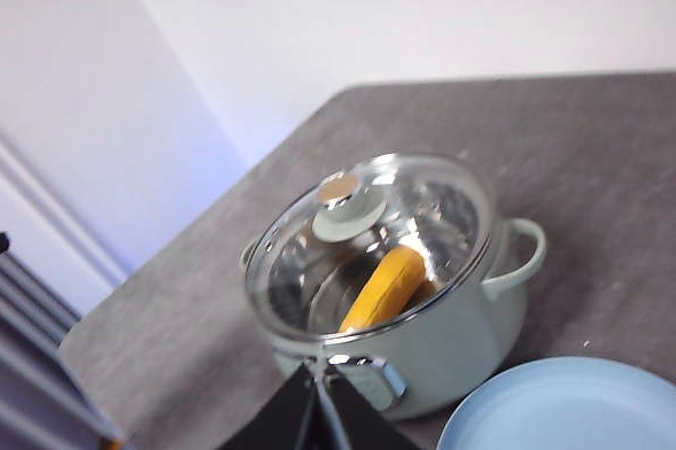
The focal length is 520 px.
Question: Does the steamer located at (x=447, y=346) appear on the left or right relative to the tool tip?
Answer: Right.

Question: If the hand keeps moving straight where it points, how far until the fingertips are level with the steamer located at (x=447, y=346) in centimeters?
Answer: 24.2 centimetres.

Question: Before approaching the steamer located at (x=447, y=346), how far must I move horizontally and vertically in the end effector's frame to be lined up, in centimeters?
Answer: Right: 10.2 centimetres, down: 12.7 centimetres.

